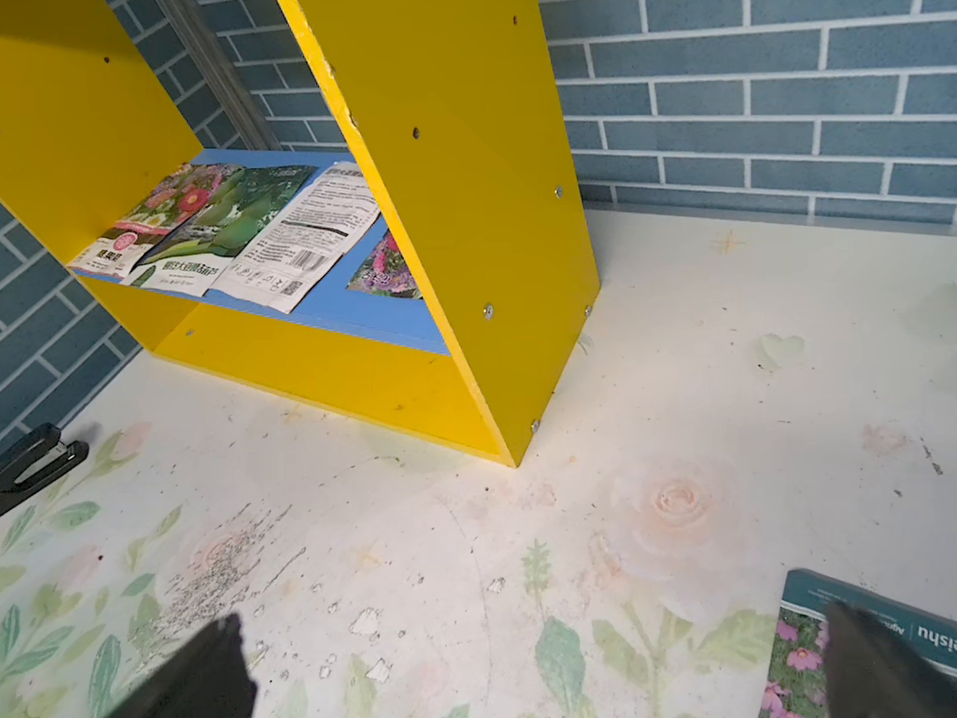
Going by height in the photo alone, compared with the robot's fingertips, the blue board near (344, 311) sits higher.
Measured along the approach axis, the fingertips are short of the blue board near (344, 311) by 13.1 inches.
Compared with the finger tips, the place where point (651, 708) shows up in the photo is lower.
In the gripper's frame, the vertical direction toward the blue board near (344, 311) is down.
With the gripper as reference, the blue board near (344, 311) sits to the left.
